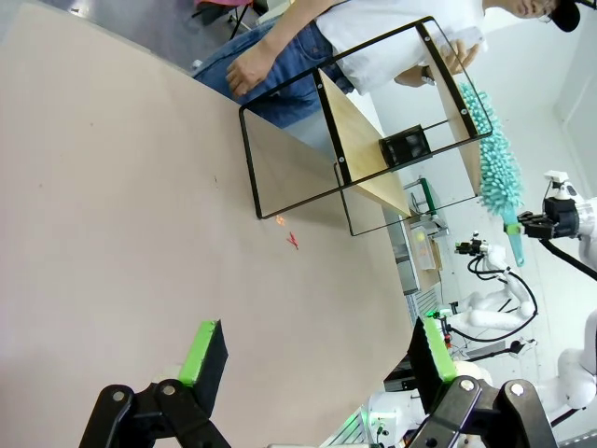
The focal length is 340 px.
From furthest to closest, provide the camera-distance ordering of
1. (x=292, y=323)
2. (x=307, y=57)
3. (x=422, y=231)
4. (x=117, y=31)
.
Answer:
(x=422, y=231) > (x=117, y=31) > (x=307, y=57) > (x=292, y=323)

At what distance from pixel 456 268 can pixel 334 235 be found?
118.00 inches

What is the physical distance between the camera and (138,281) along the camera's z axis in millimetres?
308

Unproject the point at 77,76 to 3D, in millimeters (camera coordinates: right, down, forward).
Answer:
(-244, -169, 290)

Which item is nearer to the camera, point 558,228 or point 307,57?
point 558,228

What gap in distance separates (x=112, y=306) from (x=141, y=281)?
0.045m

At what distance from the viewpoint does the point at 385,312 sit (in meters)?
0.928

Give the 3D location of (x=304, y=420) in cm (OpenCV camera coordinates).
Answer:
(0.9, 29.3, 46.1)

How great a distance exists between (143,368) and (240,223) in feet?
0.833

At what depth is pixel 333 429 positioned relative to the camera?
51.7cm

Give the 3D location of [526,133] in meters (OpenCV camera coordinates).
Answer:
(2.458, -1.024, 2.961)

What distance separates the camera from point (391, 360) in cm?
85.6

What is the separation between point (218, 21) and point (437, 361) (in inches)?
116.46

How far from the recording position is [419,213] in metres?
2.074

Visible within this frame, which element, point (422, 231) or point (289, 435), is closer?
point (289, 435)

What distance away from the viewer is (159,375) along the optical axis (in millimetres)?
290

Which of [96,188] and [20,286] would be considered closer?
[20,286]

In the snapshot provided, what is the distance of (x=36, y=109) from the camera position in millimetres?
241

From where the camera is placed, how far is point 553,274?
9.082 ft

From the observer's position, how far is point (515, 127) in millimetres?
3028

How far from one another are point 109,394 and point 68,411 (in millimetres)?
201

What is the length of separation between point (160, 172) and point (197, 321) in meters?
0.178

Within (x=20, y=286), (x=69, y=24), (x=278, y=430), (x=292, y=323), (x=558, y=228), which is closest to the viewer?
(x=20, y=286)
